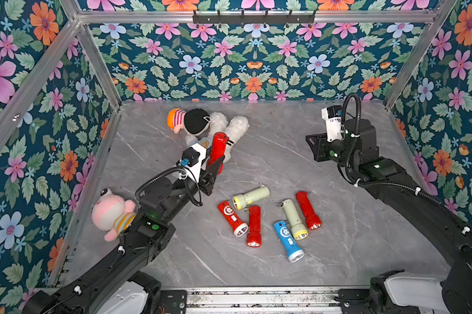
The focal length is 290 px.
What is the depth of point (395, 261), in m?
0.84
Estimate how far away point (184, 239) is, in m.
0.88
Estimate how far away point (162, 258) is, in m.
0.83
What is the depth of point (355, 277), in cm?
80.0
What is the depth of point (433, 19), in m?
0.94
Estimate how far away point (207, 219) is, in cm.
90.9
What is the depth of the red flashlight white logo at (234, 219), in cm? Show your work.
True size ≈ 12.1 cm
Opposite edges: (223, 202), (245, 236)
Apparent size = √((245 − 223)² + (236 − 202)²) = 40 px
Distance = focal length × true size / apparent size = 290 × 12.1 / 40 = 87.7 cm
